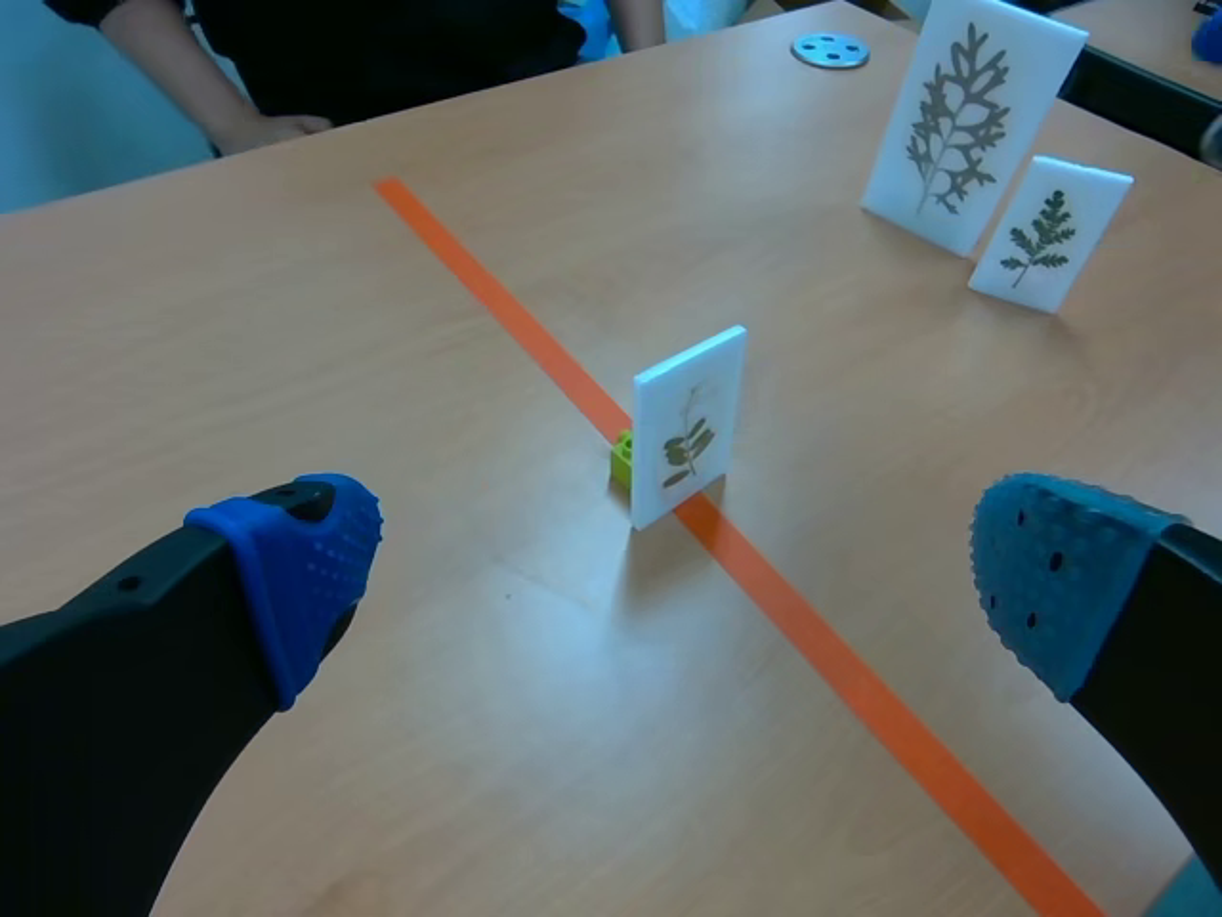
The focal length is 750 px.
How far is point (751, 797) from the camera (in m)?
0.291
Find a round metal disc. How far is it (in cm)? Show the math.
Pixel: (825, 48)
Edges: (793, 50), (867, 50)
Apparent span = 867 − 793 = 74 px
Real span ≈ 7.6 cm
Distance = focal length × real span / apparent span = 750 × 7.6 / 74 = 77.0 cm
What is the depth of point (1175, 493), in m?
0.399
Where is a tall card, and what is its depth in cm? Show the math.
Pixel: (990, 65)
Edges: (902, 88), (1027, 146)
Apparent span = √((1027 − 902)² + (146 − 88)²) = 138 px
Real span ≈ 8.9 cm
Distance = focal length × real span / apparent span = 750 × 8.9 / 138 = 48.4 cm
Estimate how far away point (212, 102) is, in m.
0.843
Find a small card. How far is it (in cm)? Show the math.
Pixel: (1062, 209)
Edges: (1012, 301), (1085, 167)
Apparent span = √((1085 − 1012)² + (301 − 167)²) = 153 px
Real span ≈ 9.1 cm
Distance = focal length × real span / apparent span = 750 × 9.1 / 153 = 44.6 cm
